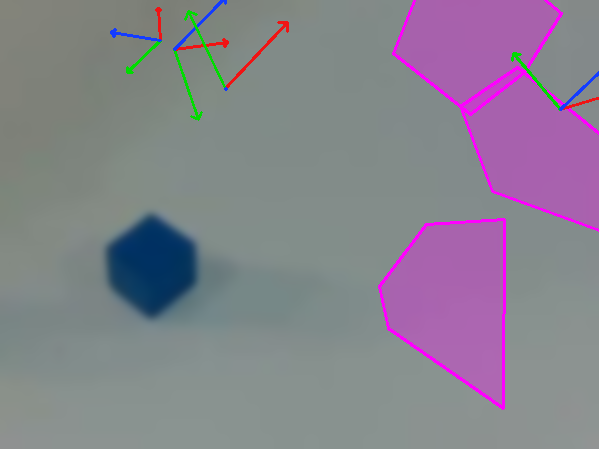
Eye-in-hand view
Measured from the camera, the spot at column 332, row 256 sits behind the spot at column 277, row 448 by 8 centimetres.
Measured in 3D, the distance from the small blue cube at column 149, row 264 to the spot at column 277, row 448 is 10 centimetres.
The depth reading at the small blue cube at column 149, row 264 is 48 centimetres.
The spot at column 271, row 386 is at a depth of 47 centimetres.
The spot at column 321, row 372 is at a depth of 48 centimetres.
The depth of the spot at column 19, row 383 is 47 centimetres.
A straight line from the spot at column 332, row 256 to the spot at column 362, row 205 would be 4 centimetres long.
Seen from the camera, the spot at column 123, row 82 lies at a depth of 61 centimetres.
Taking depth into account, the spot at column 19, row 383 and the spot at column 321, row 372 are 13 centimetres apart.
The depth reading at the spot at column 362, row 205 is 55 centimetres.
